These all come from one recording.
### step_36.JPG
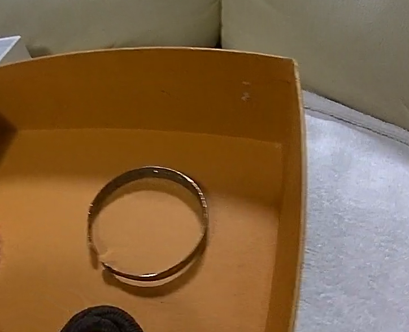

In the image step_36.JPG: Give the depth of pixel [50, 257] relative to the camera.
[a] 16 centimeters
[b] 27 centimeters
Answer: a
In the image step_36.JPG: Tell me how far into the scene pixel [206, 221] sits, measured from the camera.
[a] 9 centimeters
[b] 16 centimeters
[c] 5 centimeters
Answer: b
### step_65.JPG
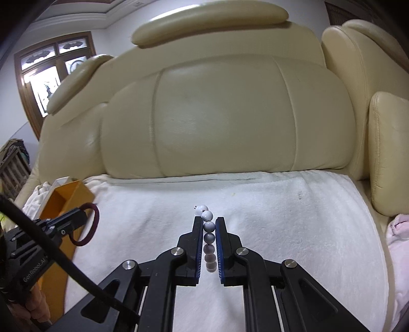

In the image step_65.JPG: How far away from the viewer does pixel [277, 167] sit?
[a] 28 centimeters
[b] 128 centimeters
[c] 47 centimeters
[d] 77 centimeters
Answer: a
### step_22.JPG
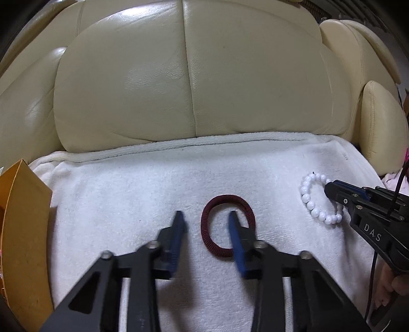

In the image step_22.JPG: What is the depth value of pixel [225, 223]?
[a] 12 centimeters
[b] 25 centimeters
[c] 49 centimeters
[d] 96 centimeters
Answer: a
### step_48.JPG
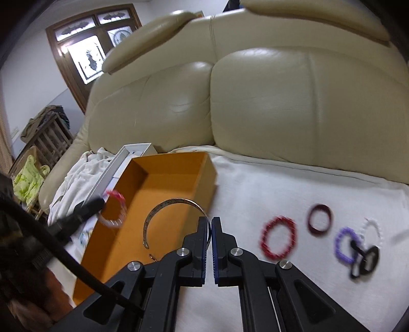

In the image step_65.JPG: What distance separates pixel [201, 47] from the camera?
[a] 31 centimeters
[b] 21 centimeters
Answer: a
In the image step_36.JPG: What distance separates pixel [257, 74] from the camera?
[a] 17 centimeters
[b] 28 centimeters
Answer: a
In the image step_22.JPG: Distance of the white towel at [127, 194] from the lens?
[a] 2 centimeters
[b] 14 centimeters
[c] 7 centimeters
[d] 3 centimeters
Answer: b
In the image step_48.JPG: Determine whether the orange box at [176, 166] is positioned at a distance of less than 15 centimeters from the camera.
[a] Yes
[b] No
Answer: b
